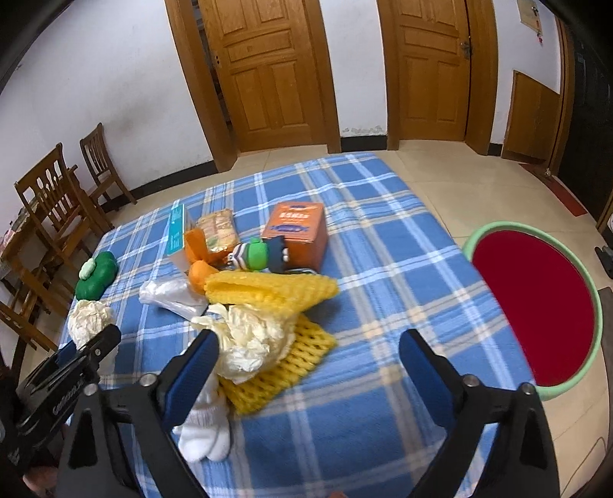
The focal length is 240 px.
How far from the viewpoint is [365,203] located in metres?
0.27

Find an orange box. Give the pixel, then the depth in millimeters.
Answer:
(298, 234), 183 millimeters

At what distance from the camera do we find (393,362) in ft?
0.48

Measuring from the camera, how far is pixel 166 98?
117.5 cm

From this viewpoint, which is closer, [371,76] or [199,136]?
[371,76]

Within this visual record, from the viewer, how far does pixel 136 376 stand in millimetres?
164

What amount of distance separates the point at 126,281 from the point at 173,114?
174.5 centimetres

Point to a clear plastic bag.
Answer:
[172, 297]

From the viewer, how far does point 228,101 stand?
5.025 ft

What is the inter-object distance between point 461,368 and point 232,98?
214.0 cm

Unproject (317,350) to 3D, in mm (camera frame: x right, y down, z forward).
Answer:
(7, 57, 151)

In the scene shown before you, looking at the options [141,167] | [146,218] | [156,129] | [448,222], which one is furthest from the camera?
[141,167]

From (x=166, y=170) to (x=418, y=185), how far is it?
1.98 meters

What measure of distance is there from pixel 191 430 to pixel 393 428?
13.3 cm

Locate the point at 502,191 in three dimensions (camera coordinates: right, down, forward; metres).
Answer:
(1.319, -0.508, 1.122)

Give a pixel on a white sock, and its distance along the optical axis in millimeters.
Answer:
(204, 433), 117 millimeters

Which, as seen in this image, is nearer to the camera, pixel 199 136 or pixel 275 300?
pixel 275 300

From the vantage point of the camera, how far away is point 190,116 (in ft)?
4.37

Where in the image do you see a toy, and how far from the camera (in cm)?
[253, 257], 17.7 cm

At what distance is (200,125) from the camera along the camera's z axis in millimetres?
1403

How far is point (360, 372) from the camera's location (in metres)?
0.15
